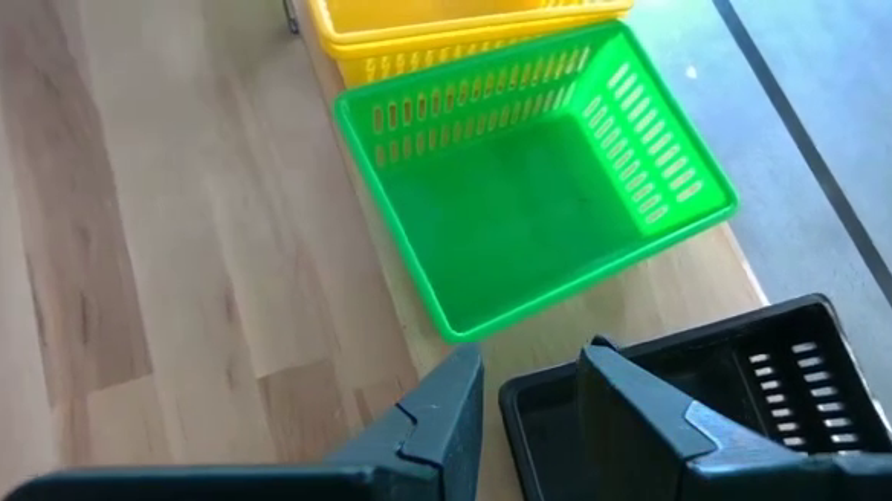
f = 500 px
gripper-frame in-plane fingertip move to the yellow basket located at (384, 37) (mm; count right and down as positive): [-55, -77]
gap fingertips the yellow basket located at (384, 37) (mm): 165
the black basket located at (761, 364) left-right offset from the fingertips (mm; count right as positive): +126
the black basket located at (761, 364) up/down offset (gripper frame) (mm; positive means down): +72
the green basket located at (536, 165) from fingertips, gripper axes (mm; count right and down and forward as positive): [+17, -16, +191]
